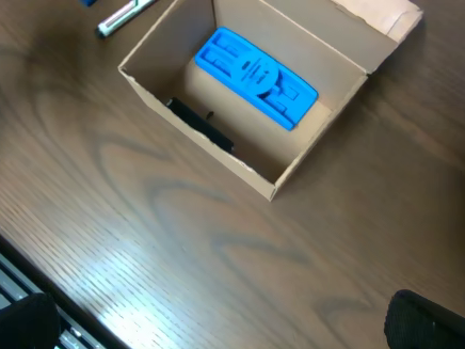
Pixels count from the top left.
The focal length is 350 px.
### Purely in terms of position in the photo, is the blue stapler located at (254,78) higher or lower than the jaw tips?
higher

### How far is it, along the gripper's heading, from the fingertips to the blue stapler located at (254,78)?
13.2 in

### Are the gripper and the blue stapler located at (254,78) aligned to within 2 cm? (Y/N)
N

